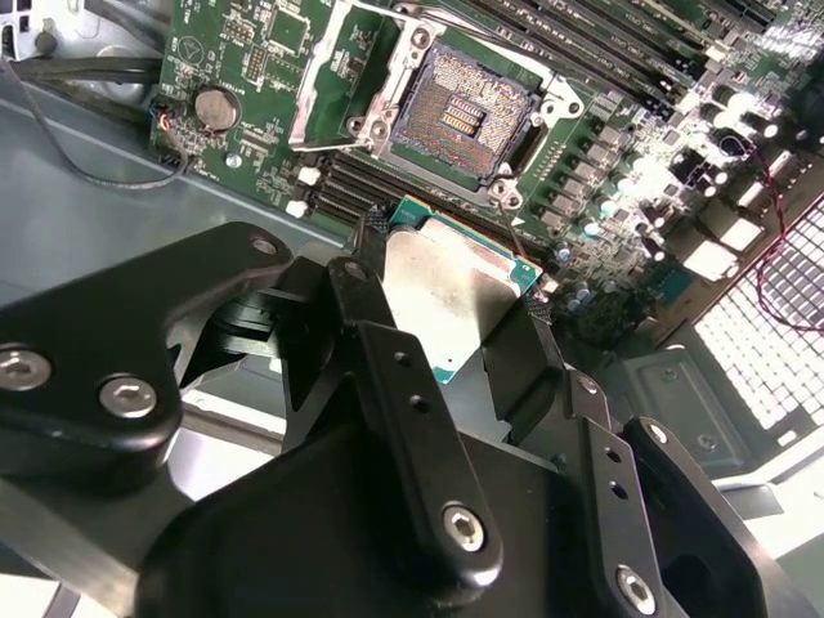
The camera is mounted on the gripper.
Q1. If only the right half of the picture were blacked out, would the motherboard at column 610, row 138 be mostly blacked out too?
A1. Yes.

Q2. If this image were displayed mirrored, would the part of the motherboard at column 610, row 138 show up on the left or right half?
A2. Left.

